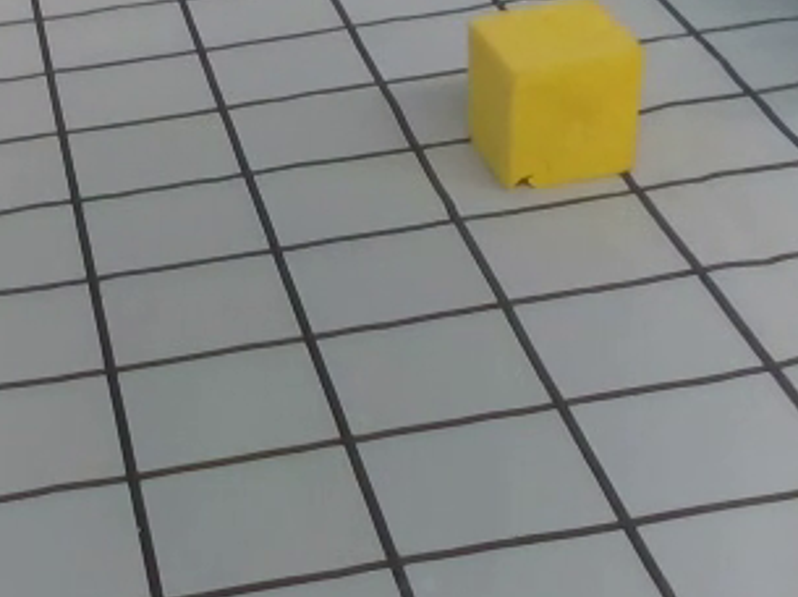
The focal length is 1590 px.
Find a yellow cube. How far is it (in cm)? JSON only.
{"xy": [553, 66], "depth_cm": 43.5}
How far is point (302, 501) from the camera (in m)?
0.362
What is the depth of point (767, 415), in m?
0.372
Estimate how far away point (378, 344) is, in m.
0.407
